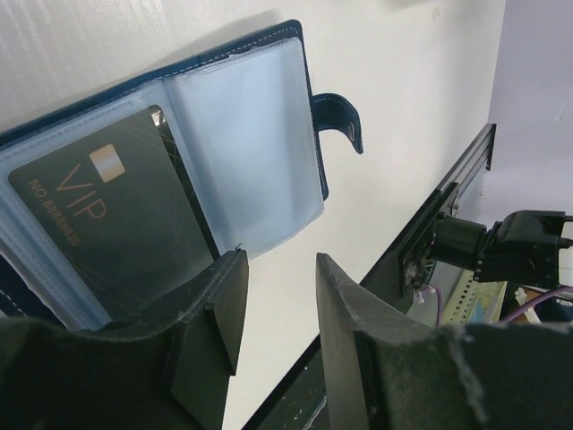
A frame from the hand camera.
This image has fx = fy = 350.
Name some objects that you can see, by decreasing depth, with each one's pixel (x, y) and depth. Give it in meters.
1. black VIP card: [119, 201], 0.124 m
2. blue card holder: [114, 200], 0.122 m

